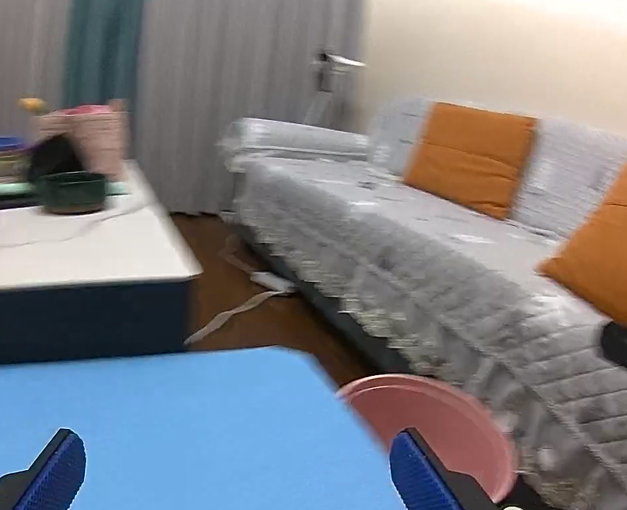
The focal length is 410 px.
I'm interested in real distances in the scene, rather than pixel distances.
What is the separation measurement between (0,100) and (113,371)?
2025mm

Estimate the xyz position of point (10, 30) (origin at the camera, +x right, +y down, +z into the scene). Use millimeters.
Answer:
(-1449, -1262, 1451)

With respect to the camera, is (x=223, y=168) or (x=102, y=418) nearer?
(x=102, y=418)

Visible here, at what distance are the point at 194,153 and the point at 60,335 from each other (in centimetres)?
197.6

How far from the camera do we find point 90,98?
5.832 feet

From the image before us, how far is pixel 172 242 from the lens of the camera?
1.740ft

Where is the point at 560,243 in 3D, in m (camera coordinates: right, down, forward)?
(0.786, -0.067, 1.127)

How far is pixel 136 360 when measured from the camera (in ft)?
1.379

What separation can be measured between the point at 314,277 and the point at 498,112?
0.940 metres

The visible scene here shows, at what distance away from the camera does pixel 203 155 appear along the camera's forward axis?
2.225m

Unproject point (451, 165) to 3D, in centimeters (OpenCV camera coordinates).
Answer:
(52.4, -34.6, 146.0)

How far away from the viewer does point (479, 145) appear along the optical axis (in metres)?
1.390

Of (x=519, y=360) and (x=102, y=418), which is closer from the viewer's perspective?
(x=102, y=418)

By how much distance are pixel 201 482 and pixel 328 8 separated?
265.0 centimetres

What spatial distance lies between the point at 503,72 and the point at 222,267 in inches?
57.58

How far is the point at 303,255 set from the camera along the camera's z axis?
4.249 feet

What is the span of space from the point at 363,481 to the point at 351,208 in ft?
2.706

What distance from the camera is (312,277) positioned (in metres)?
1.244

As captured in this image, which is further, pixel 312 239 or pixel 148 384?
pixel 312 239

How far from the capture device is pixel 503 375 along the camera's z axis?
64.9 centimetres

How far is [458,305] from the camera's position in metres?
0.753

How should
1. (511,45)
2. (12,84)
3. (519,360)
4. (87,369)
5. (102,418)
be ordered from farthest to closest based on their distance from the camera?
(12,84), (511,45), (519,360), (87,369), (102,418)

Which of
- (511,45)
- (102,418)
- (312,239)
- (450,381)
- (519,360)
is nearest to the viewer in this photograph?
(102,418)
